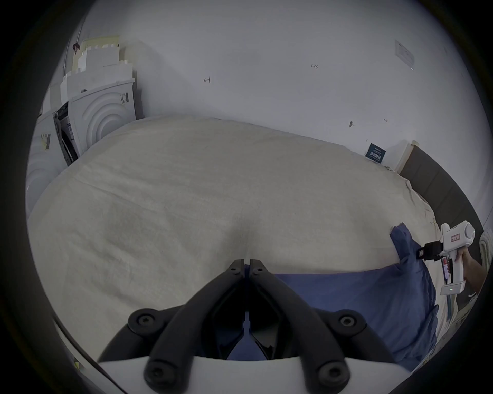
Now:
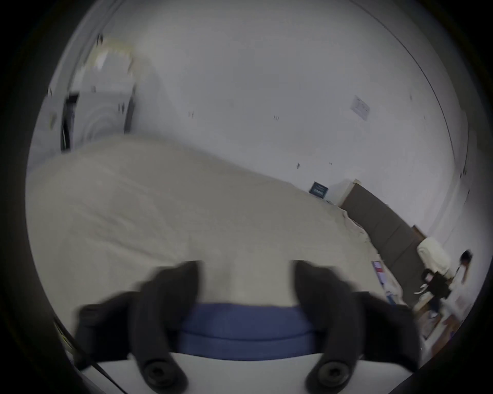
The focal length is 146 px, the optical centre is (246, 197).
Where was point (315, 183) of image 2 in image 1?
[371, 145]
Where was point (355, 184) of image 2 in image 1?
[414, 146]
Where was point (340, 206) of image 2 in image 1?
[400, 173]
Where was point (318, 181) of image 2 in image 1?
[374, 143]
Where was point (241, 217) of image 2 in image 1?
[304, 213]
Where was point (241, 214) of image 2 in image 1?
[303, 208]
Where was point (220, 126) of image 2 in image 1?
[246, 90]
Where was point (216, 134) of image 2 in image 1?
[244, 100]
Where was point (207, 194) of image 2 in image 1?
[245, 183]
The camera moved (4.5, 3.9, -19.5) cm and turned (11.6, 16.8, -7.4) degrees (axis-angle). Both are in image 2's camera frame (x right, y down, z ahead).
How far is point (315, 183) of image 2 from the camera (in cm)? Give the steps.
Same point in image 1: (371, 145)
Lens distortion: too large to triangulate
Depth ≈ 124.1 cm
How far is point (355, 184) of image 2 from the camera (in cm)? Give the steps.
Same point in image 1: (414, 146)
Lens distortion: too large to triangulate
Depth ≈ 114.0 cm
